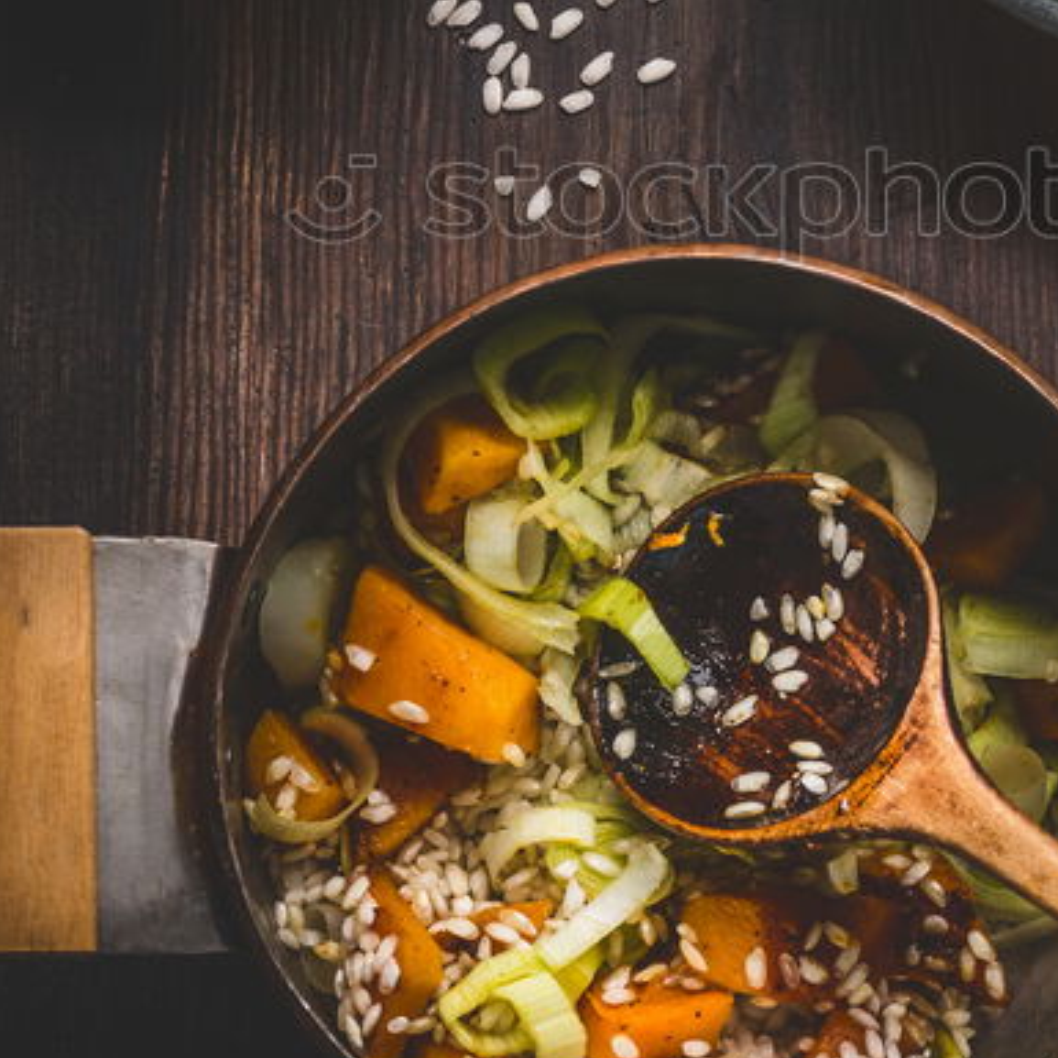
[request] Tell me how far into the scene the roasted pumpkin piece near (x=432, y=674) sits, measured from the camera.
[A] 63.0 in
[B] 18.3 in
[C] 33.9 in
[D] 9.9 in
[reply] [B]
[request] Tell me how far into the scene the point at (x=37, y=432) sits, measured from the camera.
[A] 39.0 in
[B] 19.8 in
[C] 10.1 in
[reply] [B]
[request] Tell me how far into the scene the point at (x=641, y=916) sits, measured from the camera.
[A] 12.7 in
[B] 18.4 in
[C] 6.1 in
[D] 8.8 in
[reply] [B]
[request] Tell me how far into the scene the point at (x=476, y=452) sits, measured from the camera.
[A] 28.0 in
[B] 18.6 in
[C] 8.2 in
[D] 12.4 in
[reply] [B]
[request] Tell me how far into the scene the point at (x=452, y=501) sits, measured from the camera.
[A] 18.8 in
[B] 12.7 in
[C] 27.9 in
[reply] [A]
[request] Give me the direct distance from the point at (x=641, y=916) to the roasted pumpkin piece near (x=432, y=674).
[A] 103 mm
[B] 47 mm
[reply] [B]
